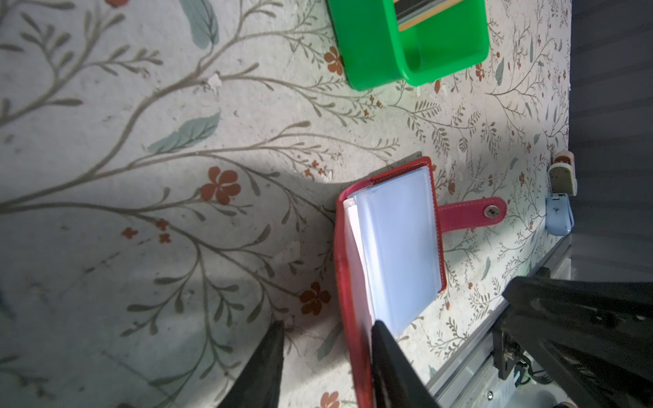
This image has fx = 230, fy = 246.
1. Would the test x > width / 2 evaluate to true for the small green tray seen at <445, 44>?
yes
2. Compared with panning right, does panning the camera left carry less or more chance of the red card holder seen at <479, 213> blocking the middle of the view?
less
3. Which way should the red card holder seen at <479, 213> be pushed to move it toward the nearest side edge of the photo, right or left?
right
